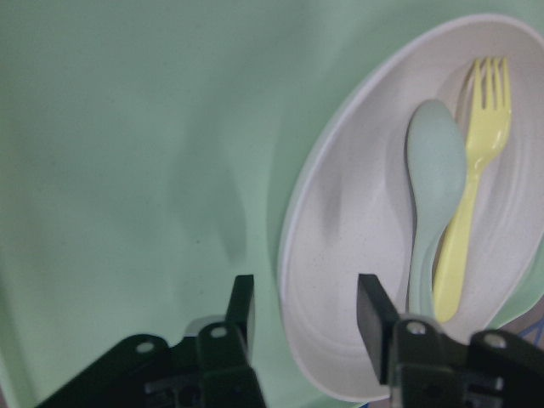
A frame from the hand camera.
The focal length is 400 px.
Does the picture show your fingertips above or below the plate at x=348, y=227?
below
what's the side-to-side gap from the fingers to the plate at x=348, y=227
right: 23 millimetres
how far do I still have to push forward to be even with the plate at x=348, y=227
47 millimetres
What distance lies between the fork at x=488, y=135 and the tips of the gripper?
126 millimetres
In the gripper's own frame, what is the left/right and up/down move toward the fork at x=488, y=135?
right: 93 millimetres, up: 63 millimetres
